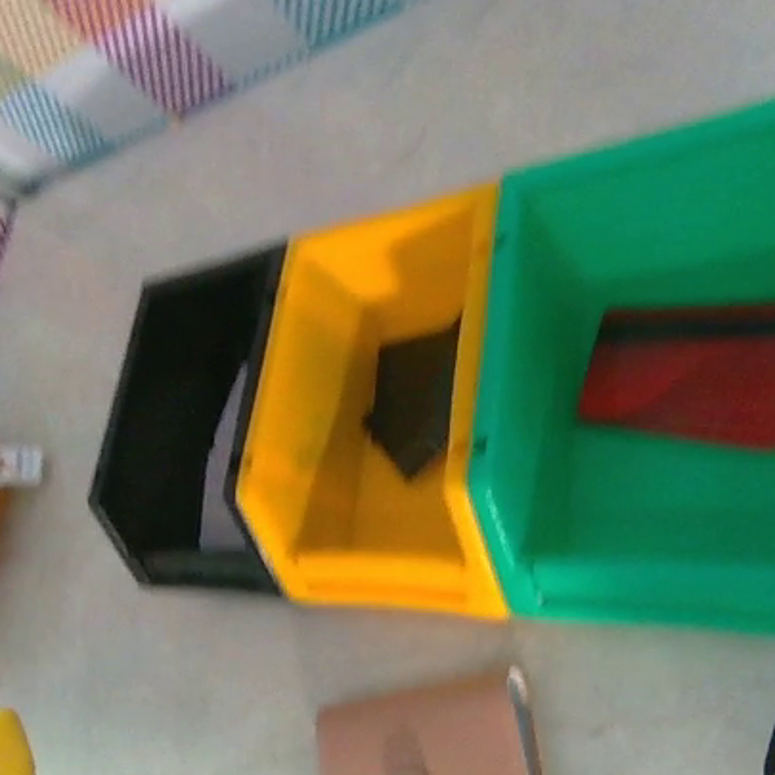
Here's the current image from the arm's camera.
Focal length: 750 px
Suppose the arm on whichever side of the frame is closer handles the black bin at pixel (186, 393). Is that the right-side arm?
no
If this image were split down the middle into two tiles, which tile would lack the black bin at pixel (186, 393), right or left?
right
